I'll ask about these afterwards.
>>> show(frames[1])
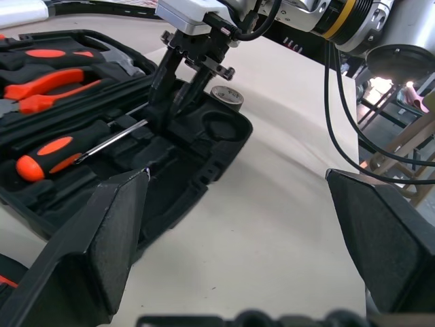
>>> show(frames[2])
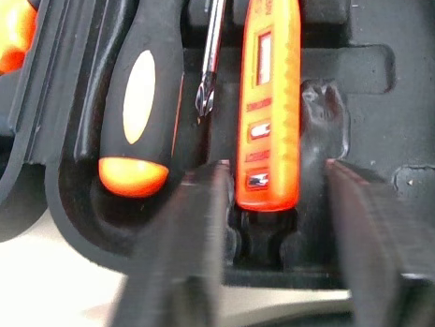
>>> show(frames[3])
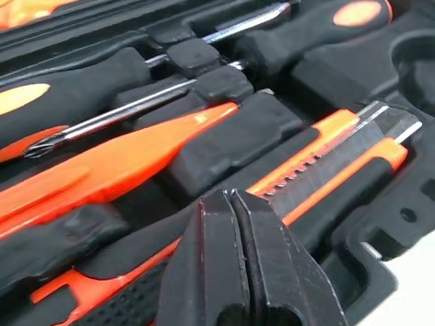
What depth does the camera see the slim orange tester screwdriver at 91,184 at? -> 10.6 centimeters.
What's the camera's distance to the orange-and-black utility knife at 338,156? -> 12.1 centimeters.
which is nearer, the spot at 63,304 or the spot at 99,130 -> The spot at 63,304.
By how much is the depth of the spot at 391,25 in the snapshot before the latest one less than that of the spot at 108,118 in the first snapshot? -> 14.0 centimeters.
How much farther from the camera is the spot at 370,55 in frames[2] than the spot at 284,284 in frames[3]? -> 5.9 centimeters.
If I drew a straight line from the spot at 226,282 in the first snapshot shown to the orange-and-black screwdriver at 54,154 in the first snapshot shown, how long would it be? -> 16.6 centimeters.
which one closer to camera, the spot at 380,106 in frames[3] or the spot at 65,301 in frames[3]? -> The spot at 65,301 in frames[3].
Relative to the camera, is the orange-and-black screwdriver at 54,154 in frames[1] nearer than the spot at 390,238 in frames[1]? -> No.
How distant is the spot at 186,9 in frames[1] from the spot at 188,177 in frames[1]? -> 14.0 centimeters.
